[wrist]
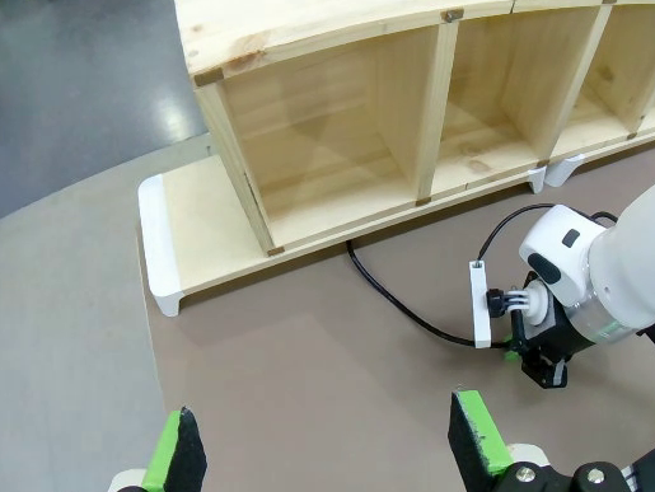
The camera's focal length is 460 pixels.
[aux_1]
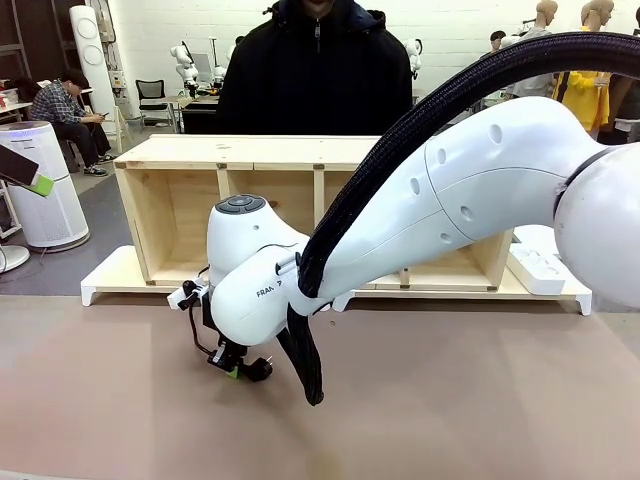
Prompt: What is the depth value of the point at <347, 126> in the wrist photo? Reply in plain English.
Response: Maybe 62.3 centimetres.

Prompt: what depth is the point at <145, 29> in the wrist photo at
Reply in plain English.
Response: Close to 236.0 centimetres.

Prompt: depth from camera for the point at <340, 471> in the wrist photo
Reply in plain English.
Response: It's 47.6 centimetres away.

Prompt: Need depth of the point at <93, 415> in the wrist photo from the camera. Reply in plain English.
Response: About 129.2 centimetres.

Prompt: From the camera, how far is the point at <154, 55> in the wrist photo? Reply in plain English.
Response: Maybe 220.6 centimetres.

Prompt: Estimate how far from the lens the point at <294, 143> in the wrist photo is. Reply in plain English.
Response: The depth is 61.5 centimetres.

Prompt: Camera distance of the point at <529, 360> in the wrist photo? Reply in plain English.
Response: About 42.8 centimetres.

